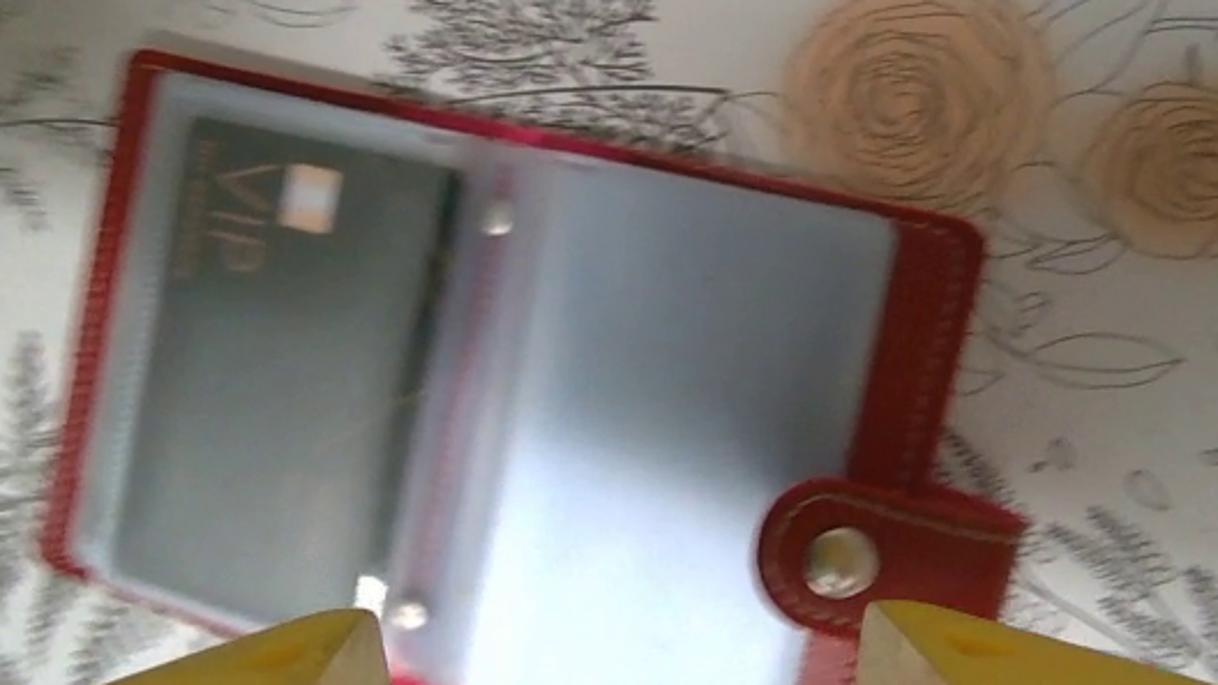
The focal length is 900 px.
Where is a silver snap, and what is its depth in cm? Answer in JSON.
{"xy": [843, 563], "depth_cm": 12.7}
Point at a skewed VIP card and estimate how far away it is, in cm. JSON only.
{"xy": [298, 298], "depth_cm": 16.9}
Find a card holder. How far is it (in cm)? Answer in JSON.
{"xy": [515, 390], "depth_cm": 15.9}
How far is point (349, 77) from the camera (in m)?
0.17
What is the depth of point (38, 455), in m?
0.18
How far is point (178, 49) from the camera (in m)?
0.17
